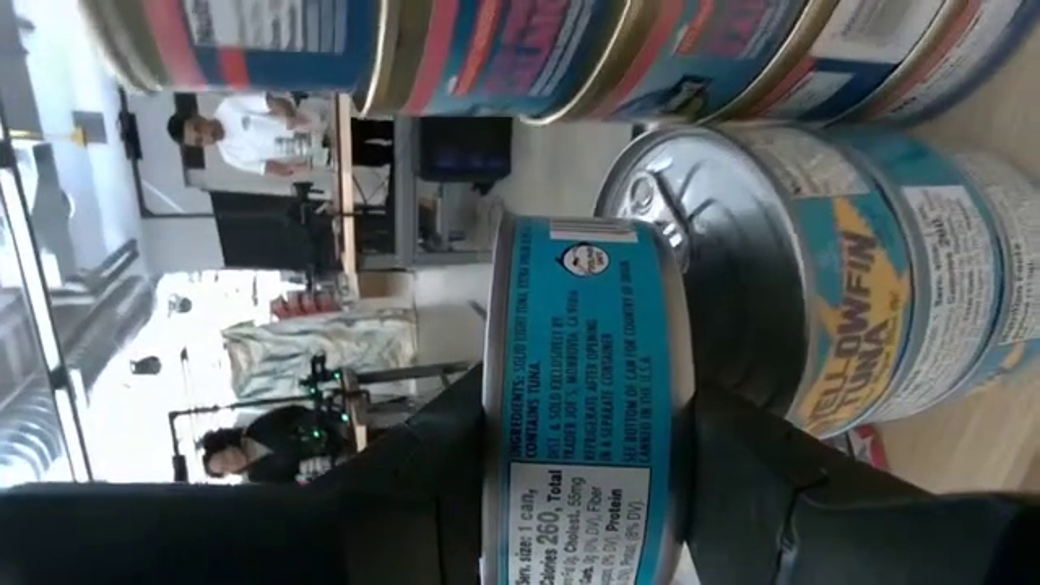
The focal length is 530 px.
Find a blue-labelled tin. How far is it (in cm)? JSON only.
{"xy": [936, 200], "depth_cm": 11.2}
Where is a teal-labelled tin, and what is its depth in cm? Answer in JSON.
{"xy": [712, 41], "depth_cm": 10.6}
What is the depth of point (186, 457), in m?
3.423
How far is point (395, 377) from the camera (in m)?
3.588
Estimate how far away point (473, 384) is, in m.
0.092
